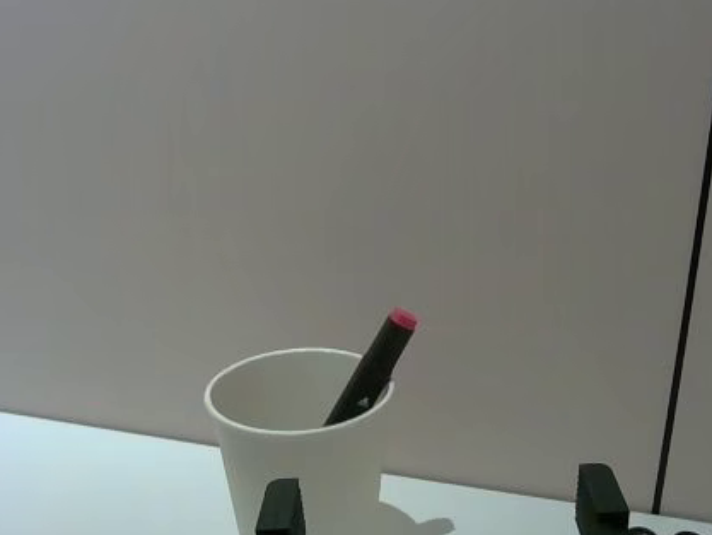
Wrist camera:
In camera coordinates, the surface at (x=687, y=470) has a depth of 14.6 inches.
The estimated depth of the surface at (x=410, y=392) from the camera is 16.5 inches.
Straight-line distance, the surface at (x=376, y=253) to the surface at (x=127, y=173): 6.6 inches.
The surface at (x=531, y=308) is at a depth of 14.8 inches.
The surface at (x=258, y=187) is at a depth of 16.3 inches.
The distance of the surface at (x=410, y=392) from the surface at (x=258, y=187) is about 6.1 inches.
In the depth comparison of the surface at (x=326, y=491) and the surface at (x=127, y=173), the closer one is the surface at (x=326, y=491).
